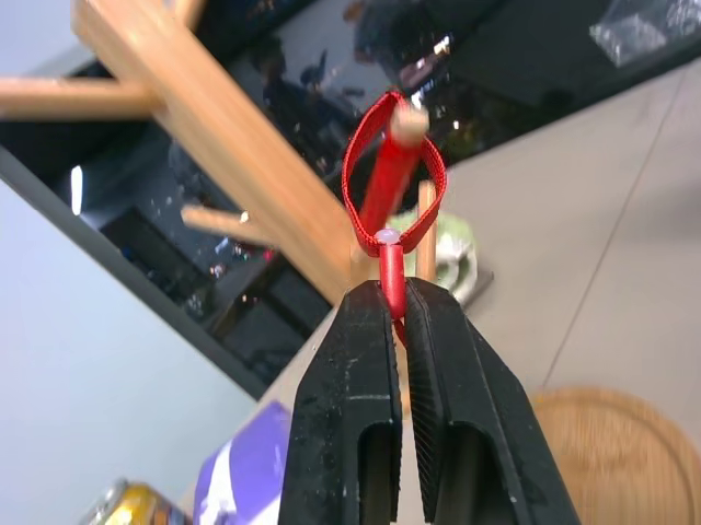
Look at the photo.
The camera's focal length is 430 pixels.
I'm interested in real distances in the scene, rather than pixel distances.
measured distance point (31, 92) to point (463, 281): 12.6 inches
point (417, 405) distance from viewpoint: 2.8 inches
measured distance point (382, 315) to point (417, 405): 0.6 inches
